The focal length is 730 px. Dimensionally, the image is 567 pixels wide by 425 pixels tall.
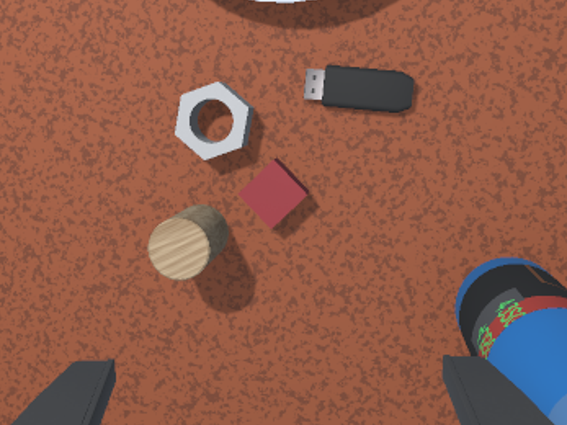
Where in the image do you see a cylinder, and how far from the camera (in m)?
[188,242], 0.313 m

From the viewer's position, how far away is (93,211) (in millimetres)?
363

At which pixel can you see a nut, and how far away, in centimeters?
(191, 126), 33.8 centimeters

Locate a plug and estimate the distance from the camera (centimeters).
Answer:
(360,89), 33.3 centimeters

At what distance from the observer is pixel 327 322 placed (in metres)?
0.359

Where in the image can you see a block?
[273, 193]

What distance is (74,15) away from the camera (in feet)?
1.148

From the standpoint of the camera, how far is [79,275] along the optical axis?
0.369 meters

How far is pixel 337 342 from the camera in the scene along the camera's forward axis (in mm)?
359

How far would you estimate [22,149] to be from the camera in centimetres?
36.3
